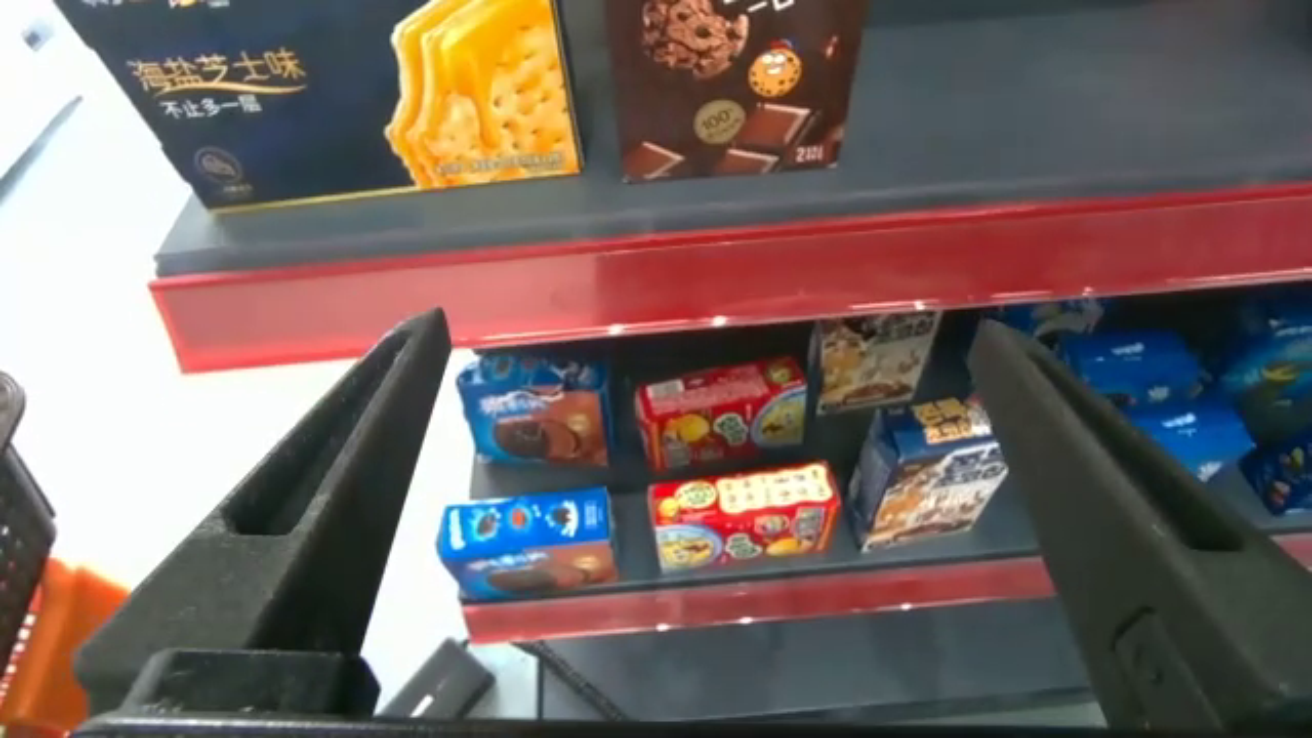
**Question:** Longest visible extent of the cookie box at (521, 544)? Measure in cm. Format: JSON
**Answer:** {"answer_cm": 13.5}

**Question:** Give the 3D distance separating the small brown box at (734, 68) and the cookie box at (521, 544). Measure in cm. Format: JSON
**Answer:** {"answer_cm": 40.1}

**Question:** If you measured the cracker box at (763, 513) with a tape, what would you get along its longest side? Measure in cm. Format: JSON
**Answer:** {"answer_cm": 15.2}

**Question:** Estimate how far from the lens the small brown box at (734, 68) is. Measure in cm. Format: JSON
**Answer:** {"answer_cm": 25.5}

